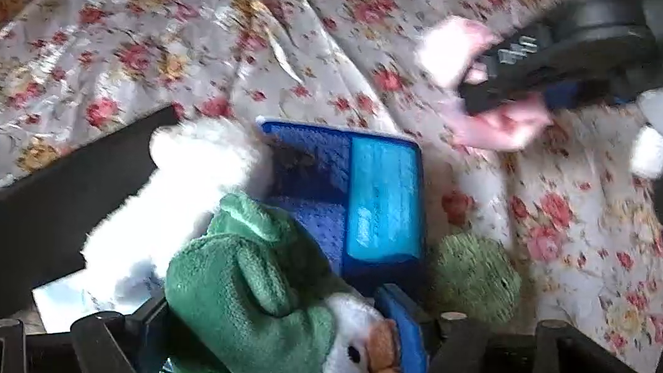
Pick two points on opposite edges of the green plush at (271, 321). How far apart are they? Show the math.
Real size ≈ 4.5 cm
Edge pixels: (167, 301), (334, 333)
Size in pixels = √((334 − 167)² + (333 − 301)²) = 170 px
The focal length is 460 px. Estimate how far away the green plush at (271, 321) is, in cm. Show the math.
Depth = focal length × real size / size in pixels = 460 × 4.5 / 170 = 12.2 cm
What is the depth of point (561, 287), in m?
0.25
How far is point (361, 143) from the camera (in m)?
0.25
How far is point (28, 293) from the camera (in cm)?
22.7
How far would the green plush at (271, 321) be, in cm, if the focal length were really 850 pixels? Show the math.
Depth = focal length × real size / size in pixels = 850 × 4.5 / 170 = 22.5 cm
